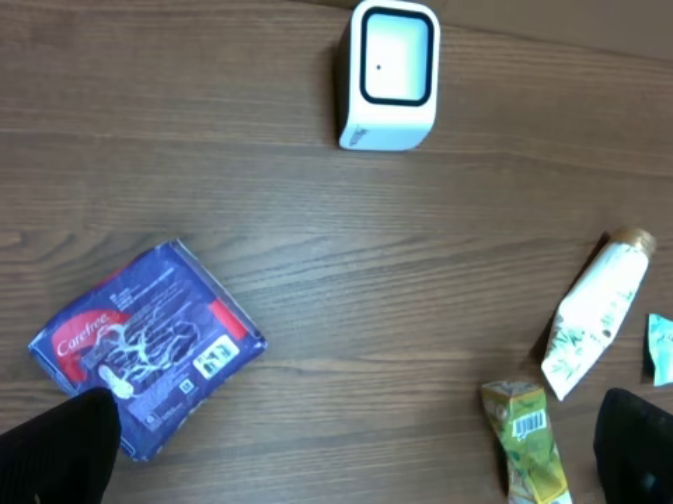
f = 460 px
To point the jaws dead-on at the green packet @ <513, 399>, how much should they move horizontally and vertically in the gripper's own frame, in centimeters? right 15.6 centimeters and down 24.4 centimeters
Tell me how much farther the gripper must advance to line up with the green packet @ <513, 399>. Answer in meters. 0.257 meters
